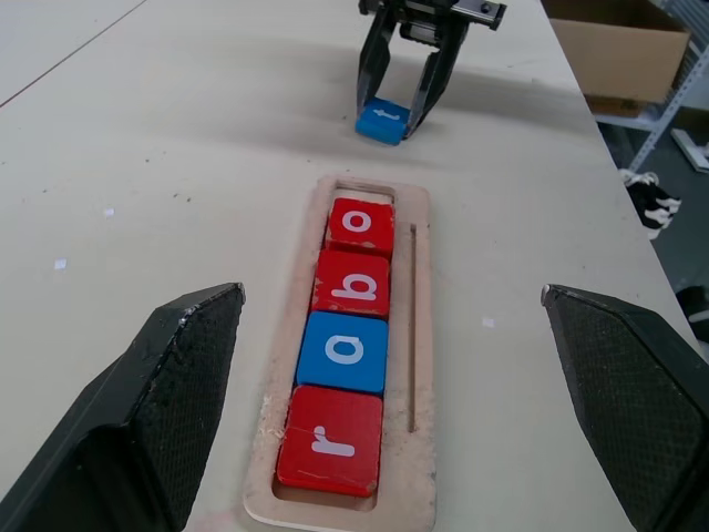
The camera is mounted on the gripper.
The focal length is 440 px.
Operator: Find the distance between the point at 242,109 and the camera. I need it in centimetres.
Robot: Approximately 27.3 centimetres.
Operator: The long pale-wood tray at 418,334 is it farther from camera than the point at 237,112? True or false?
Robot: False.
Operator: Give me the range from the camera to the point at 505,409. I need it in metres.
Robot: Approximately 0.161 metres.
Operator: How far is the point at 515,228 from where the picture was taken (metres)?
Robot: Approximately 0.232 metres.
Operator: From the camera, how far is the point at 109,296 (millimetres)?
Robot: Approximately 171 millimetres.
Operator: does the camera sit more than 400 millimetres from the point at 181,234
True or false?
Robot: False.
